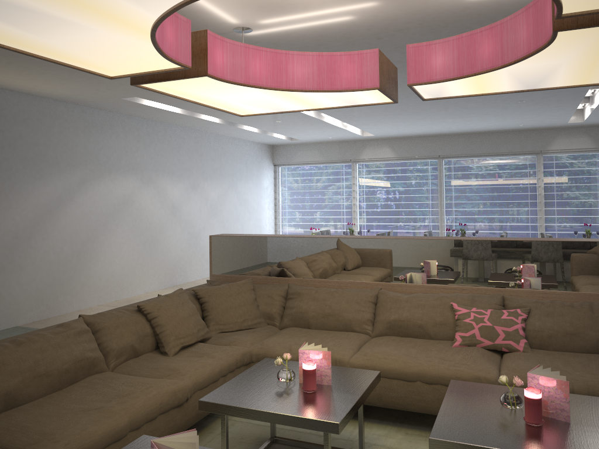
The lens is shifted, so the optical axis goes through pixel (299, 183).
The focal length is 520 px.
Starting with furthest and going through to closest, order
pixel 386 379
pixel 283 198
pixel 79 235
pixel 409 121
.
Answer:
pixel 283 198, pixel 409 121, pixel 79 235, pixel 386 379

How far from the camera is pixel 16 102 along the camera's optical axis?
5.56 m

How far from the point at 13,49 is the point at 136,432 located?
66.4 inches

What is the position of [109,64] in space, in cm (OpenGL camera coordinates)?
(-85, 53, -230)

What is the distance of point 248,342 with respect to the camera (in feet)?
10.8

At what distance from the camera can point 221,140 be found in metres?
9.38

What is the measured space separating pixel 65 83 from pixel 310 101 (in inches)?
124

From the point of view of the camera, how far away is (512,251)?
3413 millimetres

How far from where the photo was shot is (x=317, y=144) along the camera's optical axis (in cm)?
1091

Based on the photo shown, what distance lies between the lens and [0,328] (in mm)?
5317

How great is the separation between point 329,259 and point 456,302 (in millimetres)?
1019

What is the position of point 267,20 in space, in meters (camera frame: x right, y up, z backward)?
(-0.22, 1.10, -3.48)

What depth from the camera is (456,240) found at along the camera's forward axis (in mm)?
3551

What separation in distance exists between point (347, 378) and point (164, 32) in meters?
1.81

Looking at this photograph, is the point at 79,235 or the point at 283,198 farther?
the point at 283,198

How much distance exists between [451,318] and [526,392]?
122cm

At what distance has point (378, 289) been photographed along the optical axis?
359 centimetres

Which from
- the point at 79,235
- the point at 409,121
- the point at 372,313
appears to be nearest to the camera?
the point at 372,313

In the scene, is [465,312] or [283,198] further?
[283,198]

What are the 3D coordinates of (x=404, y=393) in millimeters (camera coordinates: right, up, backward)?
(572, -1145, -2819)

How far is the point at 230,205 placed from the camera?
9.62 meters

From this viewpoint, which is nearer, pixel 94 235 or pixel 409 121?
pixel 94 235

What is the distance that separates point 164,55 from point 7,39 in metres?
0.57
